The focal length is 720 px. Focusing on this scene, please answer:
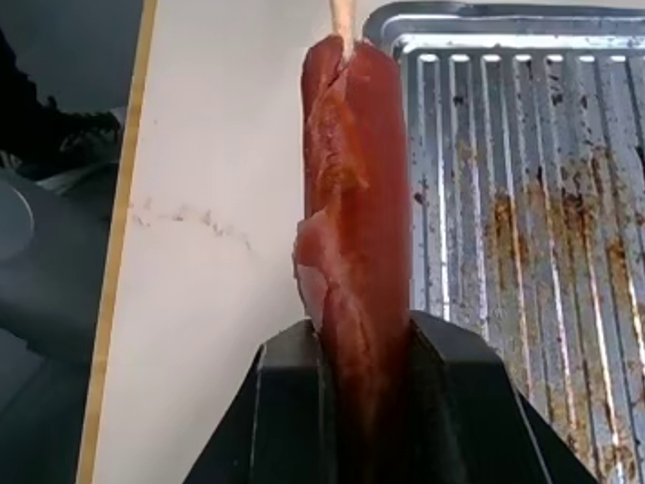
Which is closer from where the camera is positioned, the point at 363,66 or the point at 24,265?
the point at 363,66

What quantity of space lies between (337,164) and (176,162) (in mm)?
191

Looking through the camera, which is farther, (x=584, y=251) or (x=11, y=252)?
(x=11, y=252)

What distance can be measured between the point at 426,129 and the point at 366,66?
171 millimetres

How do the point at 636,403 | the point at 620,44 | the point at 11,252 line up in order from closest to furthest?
the point at 636,403 < the point at 620,44 < the point at 11,252

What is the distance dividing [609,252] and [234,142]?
0.468ft

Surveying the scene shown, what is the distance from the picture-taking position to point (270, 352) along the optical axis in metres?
0.08

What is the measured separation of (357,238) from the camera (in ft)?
0.29

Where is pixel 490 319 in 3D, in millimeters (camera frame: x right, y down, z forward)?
(55, 26, 235)

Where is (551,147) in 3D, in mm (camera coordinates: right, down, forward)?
(84, -34, 262)

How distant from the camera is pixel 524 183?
0.26 m

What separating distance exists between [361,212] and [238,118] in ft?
0.66

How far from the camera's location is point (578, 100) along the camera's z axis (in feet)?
0.89

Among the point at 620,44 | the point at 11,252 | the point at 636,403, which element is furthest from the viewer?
the point at 11,252

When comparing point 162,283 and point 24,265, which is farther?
point 24,265

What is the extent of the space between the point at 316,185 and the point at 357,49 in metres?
0.02

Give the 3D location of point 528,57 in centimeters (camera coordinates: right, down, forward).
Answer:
(8.0, -7.2, 28.2)

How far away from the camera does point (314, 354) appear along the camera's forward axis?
0.08 meters

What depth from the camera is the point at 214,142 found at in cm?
27.9

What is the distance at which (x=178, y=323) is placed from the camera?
0.24m

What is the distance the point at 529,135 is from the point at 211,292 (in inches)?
5.10

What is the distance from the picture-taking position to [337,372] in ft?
0.27

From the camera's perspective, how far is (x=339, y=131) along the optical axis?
97mm
